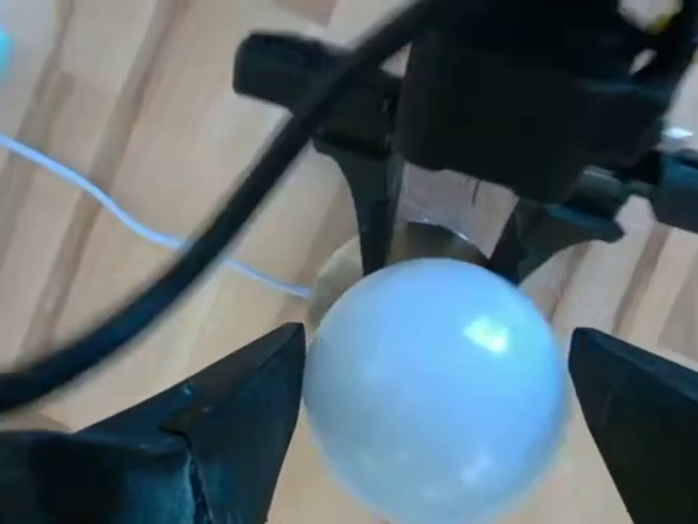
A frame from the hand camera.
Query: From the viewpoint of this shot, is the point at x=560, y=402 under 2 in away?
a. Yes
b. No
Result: b
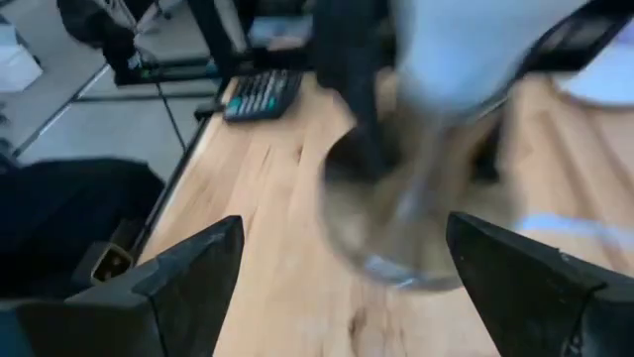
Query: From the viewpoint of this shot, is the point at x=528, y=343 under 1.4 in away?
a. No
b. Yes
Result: a
